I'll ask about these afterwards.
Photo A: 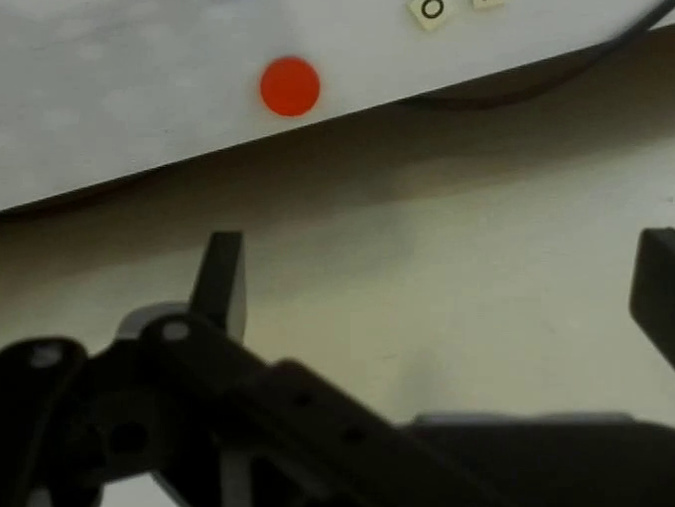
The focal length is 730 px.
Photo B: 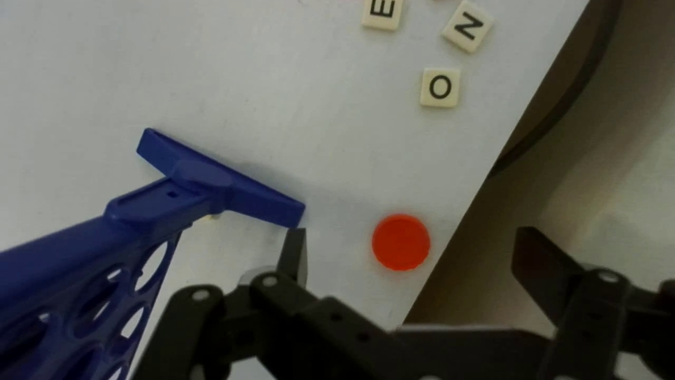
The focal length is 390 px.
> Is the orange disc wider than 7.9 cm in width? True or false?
False.
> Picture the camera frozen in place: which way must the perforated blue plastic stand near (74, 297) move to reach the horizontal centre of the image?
right
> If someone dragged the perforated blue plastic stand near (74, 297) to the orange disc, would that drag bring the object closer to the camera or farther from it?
farther
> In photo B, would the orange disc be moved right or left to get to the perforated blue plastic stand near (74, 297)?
left
